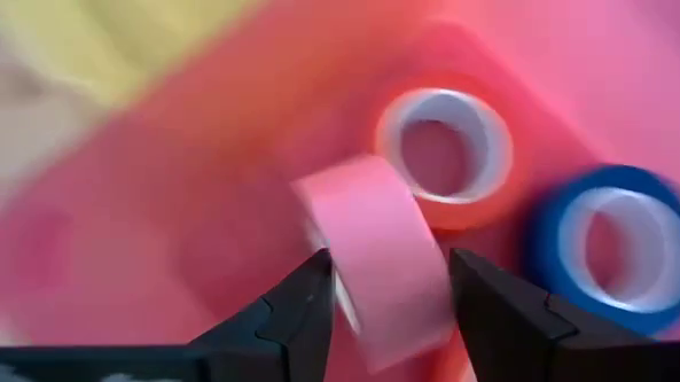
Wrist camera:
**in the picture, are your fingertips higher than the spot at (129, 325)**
Yes.

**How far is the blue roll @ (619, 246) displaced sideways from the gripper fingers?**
0.099 m to the right, more or less.

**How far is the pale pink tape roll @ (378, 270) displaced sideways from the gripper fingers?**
0.007 m to the left, more or less.

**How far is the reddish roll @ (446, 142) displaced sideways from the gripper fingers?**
0.024 m to the right, more or less.

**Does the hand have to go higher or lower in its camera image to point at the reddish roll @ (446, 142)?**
Up, in its own frame.

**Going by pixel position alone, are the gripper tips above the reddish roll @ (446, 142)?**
No.

